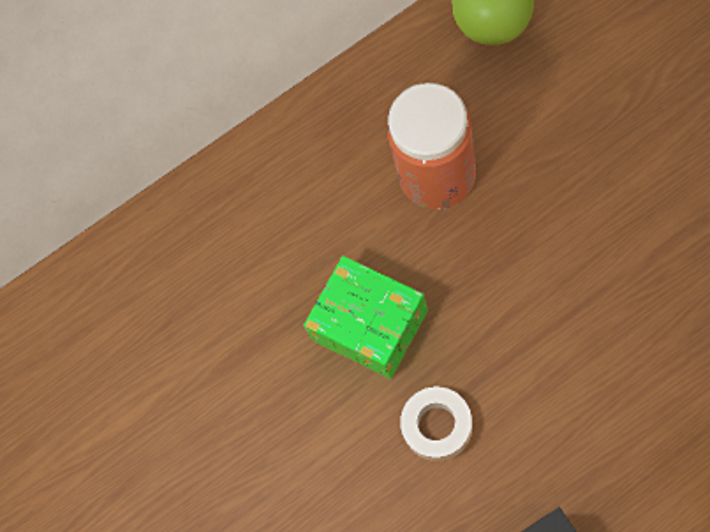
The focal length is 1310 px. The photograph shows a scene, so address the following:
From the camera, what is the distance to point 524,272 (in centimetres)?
113.9

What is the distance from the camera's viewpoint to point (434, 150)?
105.1 centimetres

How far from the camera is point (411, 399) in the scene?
1096 mm

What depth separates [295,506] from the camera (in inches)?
43.29

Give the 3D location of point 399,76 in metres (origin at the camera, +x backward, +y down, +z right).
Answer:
(-1.214, -0.175, 0.041)

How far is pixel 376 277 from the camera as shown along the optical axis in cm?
110.1

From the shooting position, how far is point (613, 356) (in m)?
1.105

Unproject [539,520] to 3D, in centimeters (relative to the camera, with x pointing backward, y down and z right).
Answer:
(-102.2, 20.0, 14.5)

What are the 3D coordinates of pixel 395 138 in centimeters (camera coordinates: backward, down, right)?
(-106.0, -10.3, 3.3)

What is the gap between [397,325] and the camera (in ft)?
3.563

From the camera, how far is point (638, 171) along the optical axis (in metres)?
1.155

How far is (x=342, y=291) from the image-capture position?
110.1 centimetres
